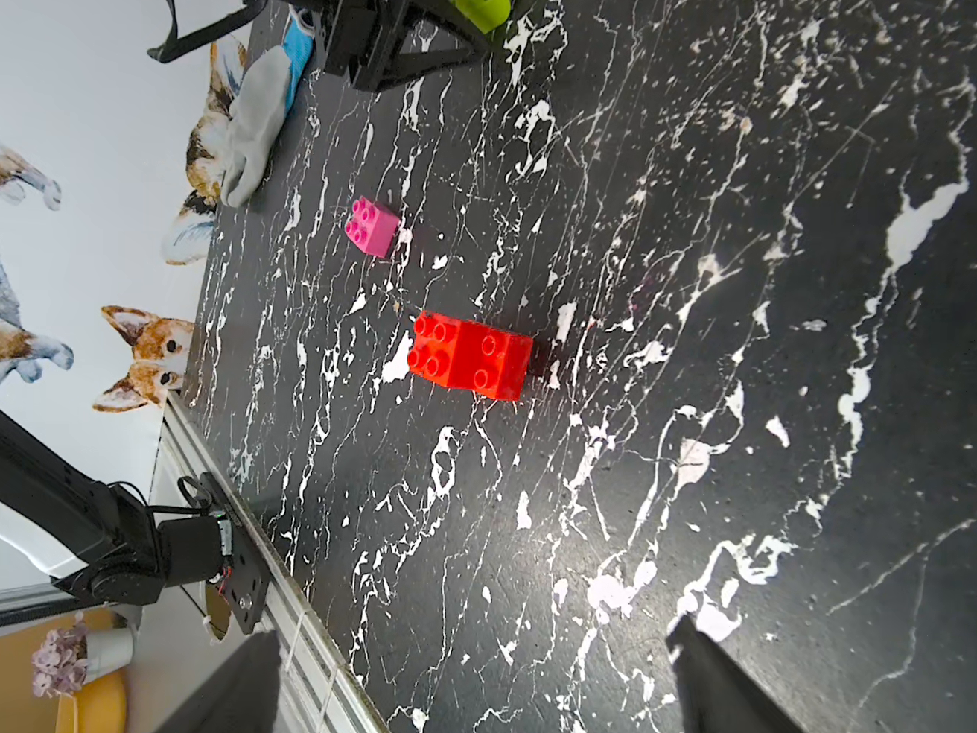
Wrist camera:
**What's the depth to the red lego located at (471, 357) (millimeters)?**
~251 mm

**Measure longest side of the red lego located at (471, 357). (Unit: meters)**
~0.059 m

